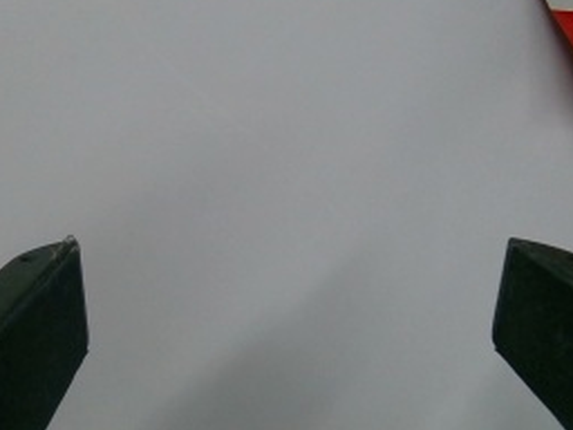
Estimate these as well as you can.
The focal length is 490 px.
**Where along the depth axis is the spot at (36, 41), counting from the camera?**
about 23.7 centimeters

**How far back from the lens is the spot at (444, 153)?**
about 19.1 centimeters

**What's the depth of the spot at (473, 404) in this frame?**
about 13.8 centimeters

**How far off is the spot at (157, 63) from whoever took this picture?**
about 22.5 centimeters

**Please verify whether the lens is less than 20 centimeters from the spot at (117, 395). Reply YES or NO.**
YES

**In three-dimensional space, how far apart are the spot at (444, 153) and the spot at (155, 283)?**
about 11.7 centimeters

